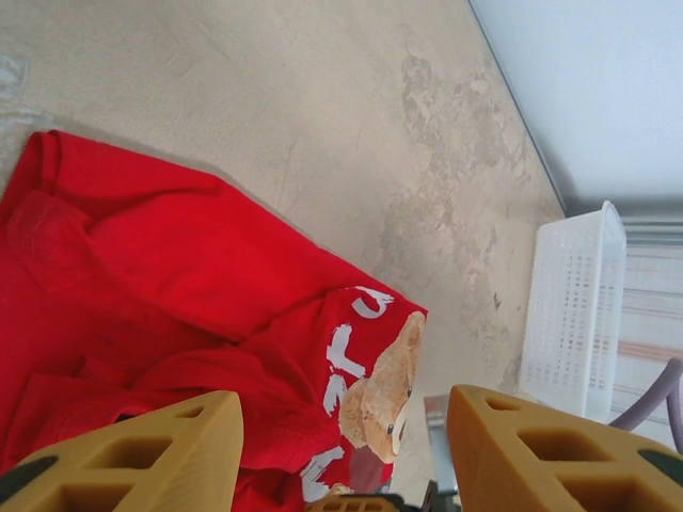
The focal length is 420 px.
Seen from the camera, the basket located at (576, 320) lies at a depth of 24 inches.
In the real scene, the spot at (338, 307) and the spot at (138, 168) are separated by 6 inches, point to point.
Between the spot at (413, 88) and the spot at (458, 472), the greater distance from the camera belongs to the spot at (413, 88).
Between the spot at (338, 307) and the spot at (138, 168), the one closer to the camera is the spot at (138, 168).
